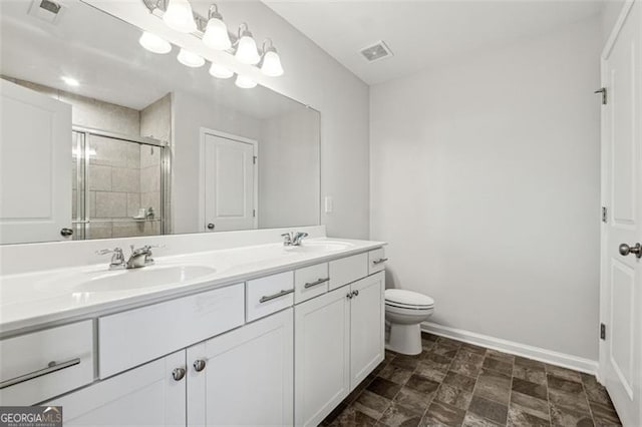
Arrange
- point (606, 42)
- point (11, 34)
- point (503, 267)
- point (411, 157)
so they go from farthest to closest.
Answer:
1. point (411, 157)
2. point (503, 267)
3. point (606, 42)
4. point (11, 34)

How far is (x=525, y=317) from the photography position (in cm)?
208

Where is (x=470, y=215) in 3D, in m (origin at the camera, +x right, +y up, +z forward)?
(1.23, -0.01, 2.28)

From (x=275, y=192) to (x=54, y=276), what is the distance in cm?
116

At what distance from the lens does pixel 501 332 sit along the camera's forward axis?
2.17 metres

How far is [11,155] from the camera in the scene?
0.92 meters

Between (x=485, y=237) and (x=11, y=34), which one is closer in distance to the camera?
(x=11, y=34)

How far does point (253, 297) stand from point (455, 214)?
1.95 meters

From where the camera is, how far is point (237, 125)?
1.66 metres

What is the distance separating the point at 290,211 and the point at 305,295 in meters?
0.82

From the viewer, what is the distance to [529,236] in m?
2.05

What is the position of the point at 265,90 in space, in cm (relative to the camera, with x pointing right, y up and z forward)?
(-36, 79, 178)

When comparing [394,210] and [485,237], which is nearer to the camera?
[485,237]

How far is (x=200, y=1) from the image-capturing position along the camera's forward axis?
4.63 ft

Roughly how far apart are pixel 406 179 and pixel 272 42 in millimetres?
1592

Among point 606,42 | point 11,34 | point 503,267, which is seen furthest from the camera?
point 503,267

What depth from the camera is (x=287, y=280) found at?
3.82ft

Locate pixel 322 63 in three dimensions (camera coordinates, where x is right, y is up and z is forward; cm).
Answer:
(1, 121, 225)

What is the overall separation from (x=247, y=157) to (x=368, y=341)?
1353 millimetres

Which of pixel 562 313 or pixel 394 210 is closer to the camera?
pixel 562 313

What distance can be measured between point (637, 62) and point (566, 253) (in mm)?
1218

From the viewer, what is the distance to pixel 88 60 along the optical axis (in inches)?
43.3

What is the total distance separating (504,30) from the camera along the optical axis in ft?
6.57
